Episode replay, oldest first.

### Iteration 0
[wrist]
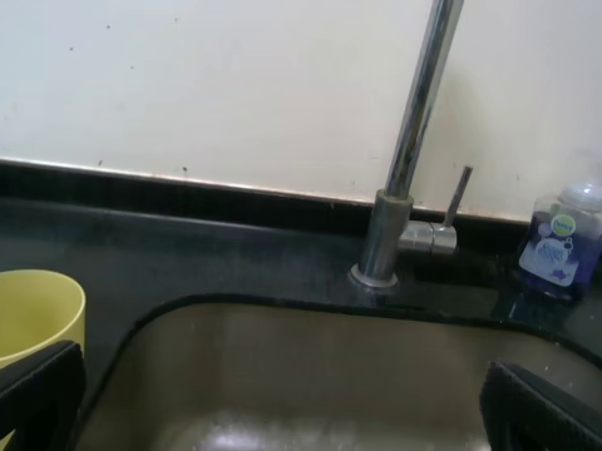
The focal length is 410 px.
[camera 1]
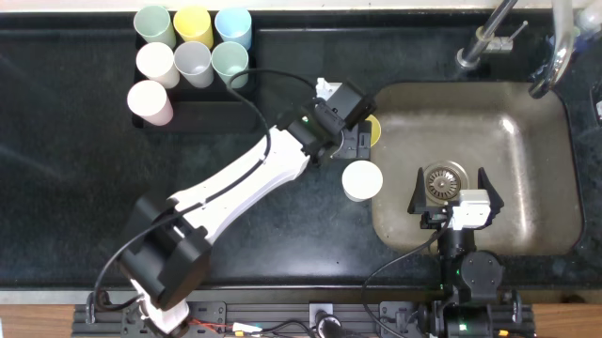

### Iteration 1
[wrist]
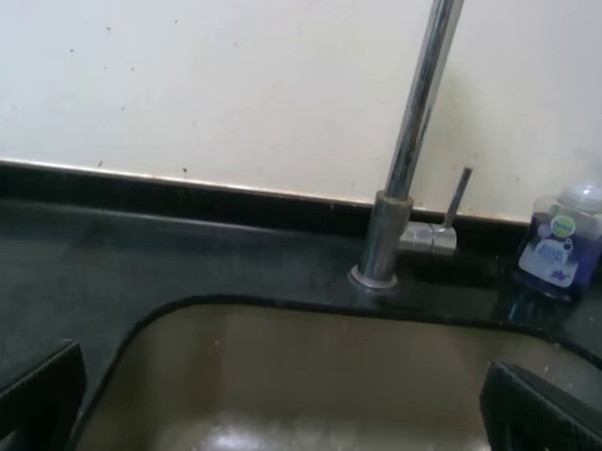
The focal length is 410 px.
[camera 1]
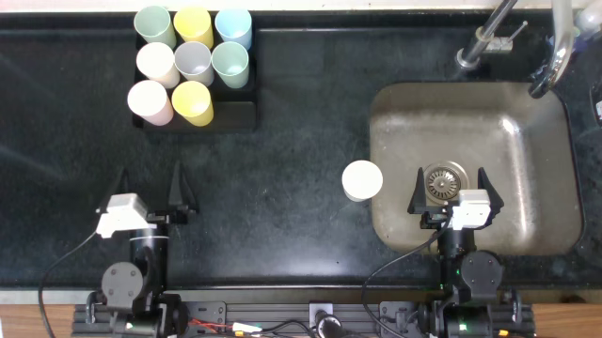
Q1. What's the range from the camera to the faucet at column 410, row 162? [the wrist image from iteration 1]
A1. 16.0 inches.

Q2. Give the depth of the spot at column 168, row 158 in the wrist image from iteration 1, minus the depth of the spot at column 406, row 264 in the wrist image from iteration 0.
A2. 3.0 inches.

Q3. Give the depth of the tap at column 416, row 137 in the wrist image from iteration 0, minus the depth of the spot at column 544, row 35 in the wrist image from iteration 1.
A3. -2.4 inches.

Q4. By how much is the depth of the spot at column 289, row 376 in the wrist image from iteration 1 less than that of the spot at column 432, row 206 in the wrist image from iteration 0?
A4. 9.8 inches.

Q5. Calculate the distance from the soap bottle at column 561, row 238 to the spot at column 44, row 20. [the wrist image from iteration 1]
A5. 24.6 inches.

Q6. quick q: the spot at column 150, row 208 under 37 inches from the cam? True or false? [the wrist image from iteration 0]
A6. True.

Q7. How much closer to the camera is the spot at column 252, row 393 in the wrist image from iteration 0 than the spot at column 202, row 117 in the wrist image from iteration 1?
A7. 9.0 inches.

